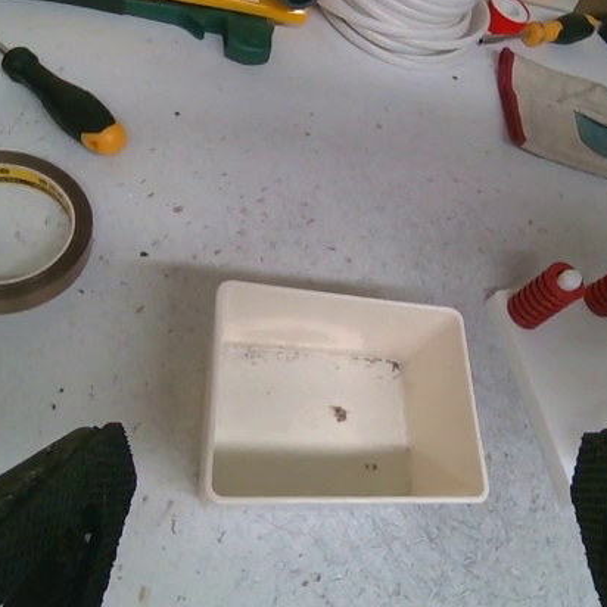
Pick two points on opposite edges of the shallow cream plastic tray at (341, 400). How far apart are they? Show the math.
Actual size: about 12.2 cm
Edges: (344, 296), (344, 501)
Size in pixels = 501 - 296 = 205 px
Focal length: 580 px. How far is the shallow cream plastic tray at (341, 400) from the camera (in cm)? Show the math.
Distance = focal length * actual size / size in pixels = 580 * 12.2 / 205 = 34.5 cm
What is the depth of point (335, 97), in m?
0.499
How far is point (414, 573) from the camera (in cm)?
33.3
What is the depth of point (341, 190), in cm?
45.1
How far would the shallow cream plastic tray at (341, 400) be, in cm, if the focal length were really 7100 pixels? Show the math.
Distance = focal length * actual size / size in pixels = 7100 * 12.2 / 205 = 422.5 cm
